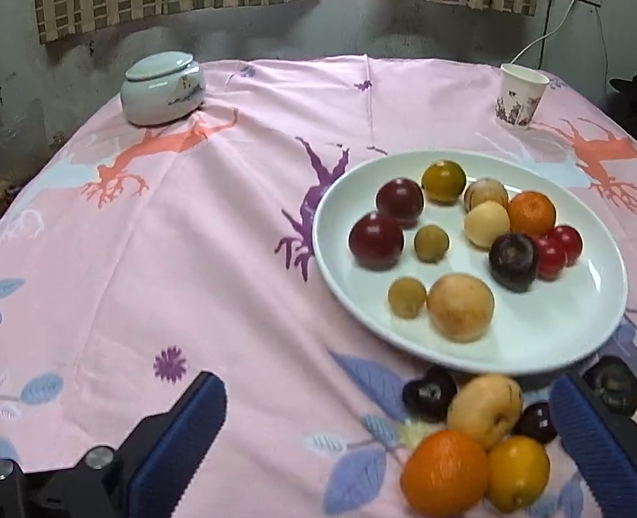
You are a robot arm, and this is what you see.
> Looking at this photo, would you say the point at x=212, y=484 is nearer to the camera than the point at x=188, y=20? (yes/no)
yes
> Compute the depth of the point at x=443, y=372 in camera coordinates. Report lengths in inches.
8.7
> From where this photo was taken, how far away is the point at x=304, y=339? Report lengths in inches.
10.2
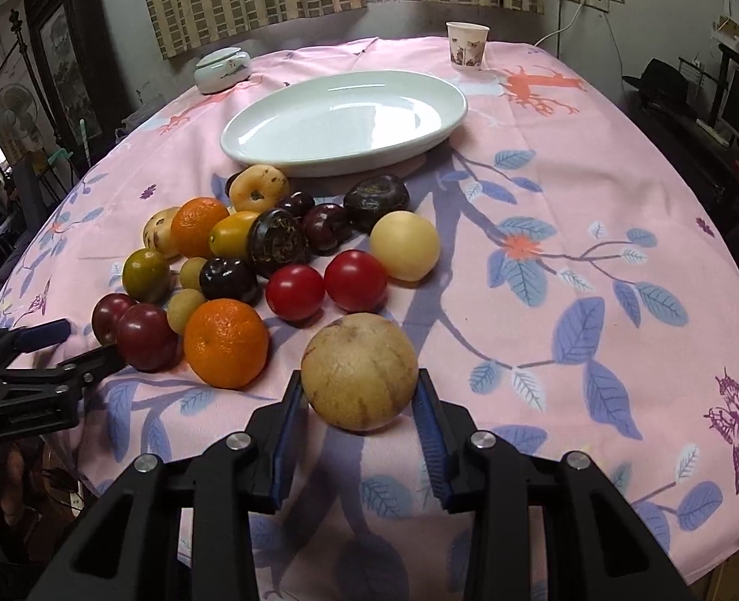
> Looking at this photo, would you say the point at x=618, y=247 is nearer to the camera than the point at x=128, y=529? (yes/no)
no
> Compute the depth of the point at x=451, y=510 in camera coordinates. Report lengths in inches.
2.6
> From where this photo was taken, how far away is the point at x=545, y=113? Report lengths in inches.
11.9
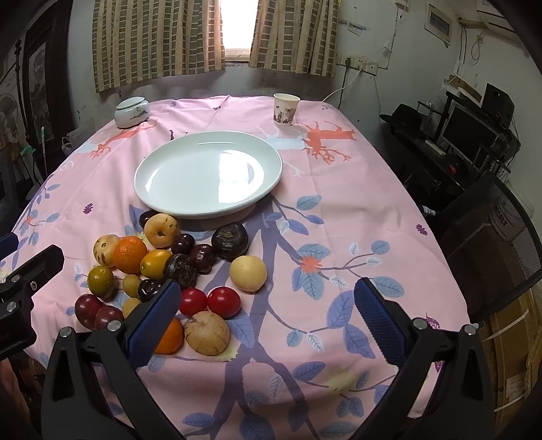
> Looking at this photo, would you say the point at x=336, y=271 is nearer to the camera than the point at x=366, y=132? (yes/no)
yes
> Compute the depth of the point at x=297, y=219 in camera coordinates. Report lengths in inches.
11.7
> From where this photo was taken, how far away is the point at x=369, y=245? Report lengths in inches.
10.4
